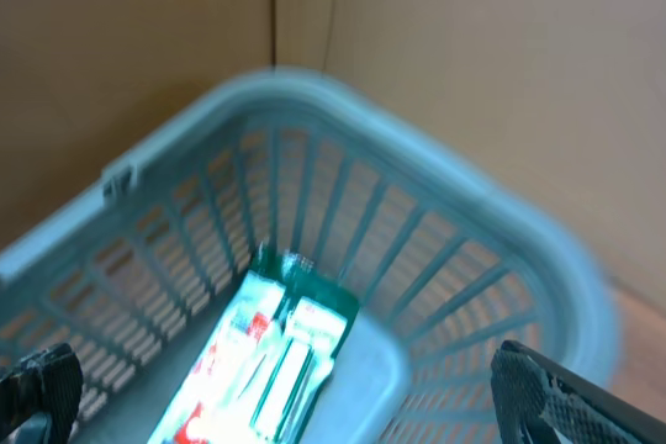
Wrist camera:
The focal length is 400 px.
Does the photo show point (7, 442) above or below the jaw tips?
Below.
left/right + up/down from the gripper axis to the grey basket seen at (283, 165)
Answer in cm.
0.4 cm left, then 4.4 cm down.
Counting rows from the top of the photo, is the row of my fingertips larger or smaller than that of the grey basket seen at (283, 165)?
Larger.
